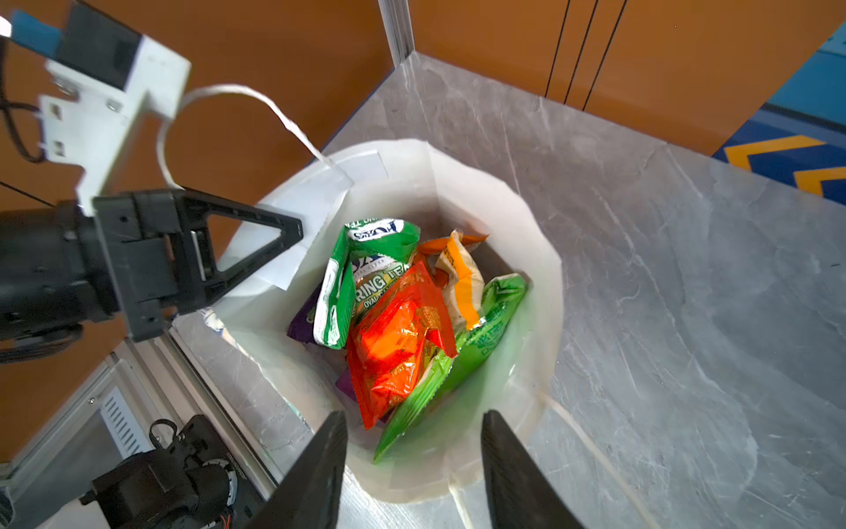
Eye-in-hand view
Someone who gets it right says the purple packet near <299, 327> is on which side of the gripper in the camera view, right or left? Format: JSON
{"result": "left"}
If the image were mirrored left-to-right, which side would the purple packet near <299, 327> be on relative to the yellow-orange packet near <462, 274>, left or right? Format: JSON
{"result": "right"}
Should a stitched panorama frame go on the left or right edge to reveal more space on the green-white packet near <339, 283>'s side of the gripper? Format: JSON
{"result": "left"}
